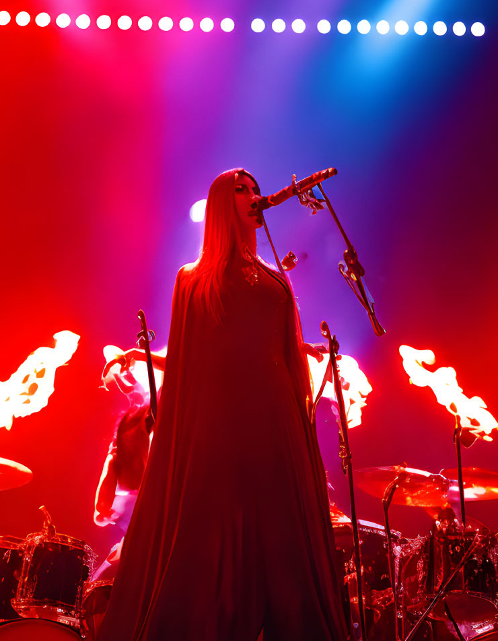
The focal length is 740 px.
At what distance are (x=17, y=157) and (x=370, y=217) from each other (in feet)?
11.8

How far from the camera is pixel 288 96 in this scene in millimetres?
7702

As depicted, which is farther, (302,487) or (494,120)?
(494,120)

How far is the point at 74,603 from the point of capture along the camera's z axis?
504cm

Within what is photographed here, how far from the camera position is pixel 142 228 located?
749 centimetres

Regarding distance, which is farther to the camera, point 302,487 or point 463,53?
point 463,53

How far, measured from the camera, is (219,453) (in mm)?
2948

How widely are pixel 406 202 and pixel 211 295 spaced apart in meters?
4.88

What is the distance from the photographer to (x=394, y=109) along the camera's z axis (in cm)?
768

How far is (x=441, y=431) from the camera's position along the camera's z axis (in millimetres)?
7144

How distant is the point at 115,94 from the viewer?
25.1 ft

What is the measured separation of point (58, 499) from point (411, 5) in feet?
20.0

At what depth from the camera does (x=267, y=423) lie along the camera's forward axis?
2994 millimetres

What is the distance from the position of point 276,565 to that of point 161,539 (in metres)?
0.45

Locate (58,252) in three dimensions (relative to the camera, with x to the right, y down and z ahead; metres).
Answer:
(-1.86, -0.67, 7.45)

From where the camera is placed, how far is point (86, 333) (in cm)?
731

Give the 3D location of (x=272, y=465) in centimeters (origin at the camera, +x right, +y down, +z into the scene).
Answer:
(9, 56, 295)

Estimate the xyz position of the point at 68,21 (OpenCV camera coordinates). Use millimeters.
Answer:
(-1861, -3099, 7655)

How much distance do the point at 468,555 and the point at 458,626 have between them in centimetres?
80

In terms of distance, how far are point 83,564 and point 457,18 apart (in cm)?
641

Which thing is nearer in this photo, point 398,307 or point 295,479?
point 295,479
